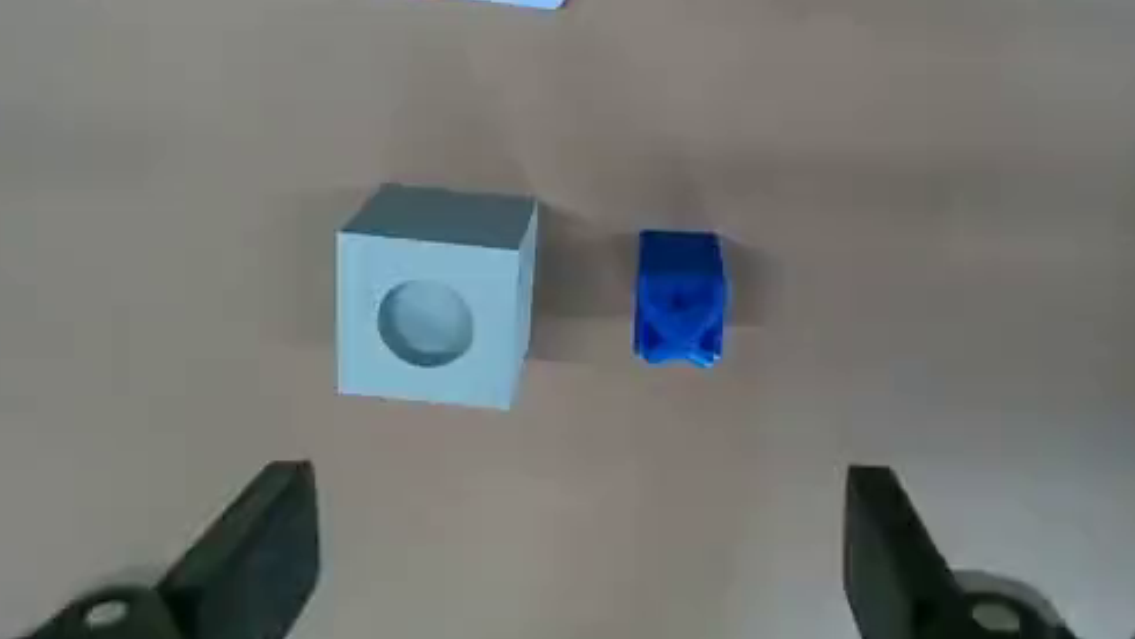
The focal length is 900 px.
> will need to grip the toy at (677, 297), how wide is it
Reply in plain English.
To grasp the toy at (677, 297), the gripper must open about 4.9 cm.
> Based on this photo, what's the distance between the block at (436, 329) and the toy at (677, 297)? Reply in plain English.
The distance of the block at (436, 329) from the toy at (677, 297) is about 12.7 cm.
